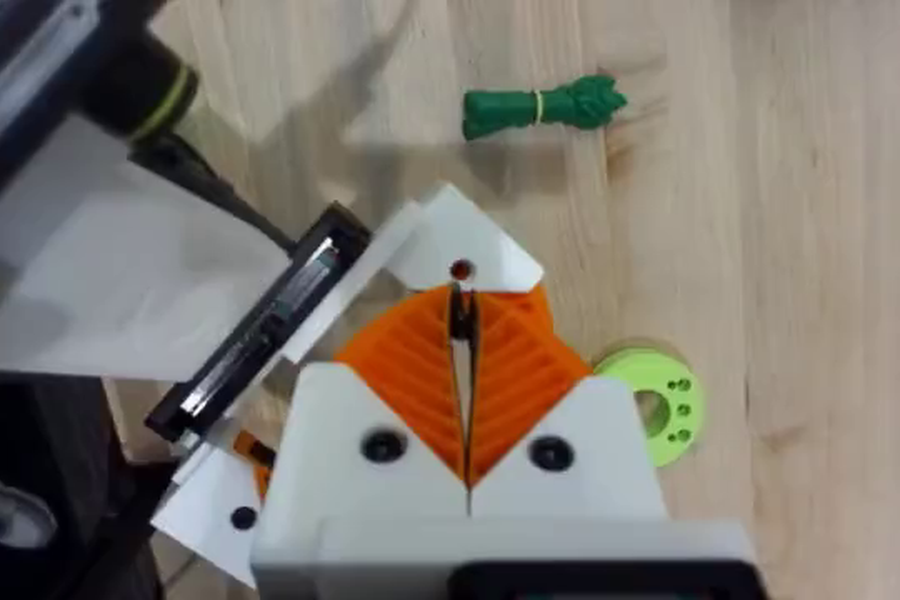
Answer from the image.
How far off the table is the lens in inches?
~16 inches.
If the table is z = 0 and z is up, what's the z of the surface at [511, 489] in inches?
~12 inches.
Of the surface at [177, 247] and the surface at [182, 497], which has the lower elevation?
The surface at [182, 497].
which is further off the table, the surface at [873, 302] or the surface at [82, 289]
The surface at [82, 289].
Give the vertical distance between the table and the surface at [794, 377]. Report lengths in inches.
~0 inches.
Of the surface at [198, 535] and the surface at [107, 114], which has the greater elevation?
The surface at [107, 114].
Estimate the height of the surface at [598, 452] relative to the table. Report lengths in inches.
~12 inches.
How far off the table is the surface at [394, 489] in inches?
~12 inches.
